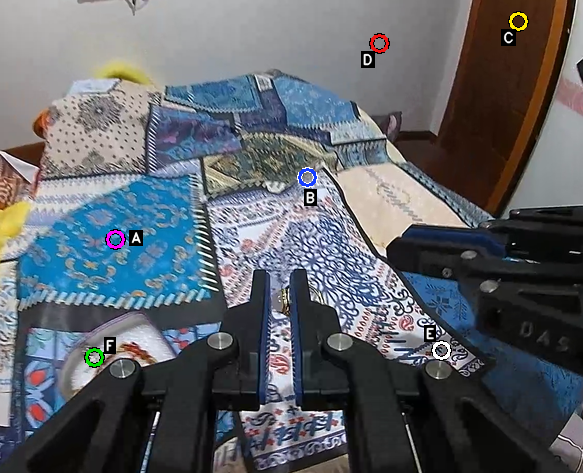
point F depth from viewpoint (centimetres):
19.8
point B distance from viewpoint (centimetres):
40.3
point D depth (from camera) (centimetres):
154.3
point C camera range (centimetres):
116.3
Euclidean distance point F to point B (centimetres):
31.7
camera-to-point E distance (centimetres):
21.0
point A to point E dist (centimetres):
33.3
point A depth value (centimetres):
31.3
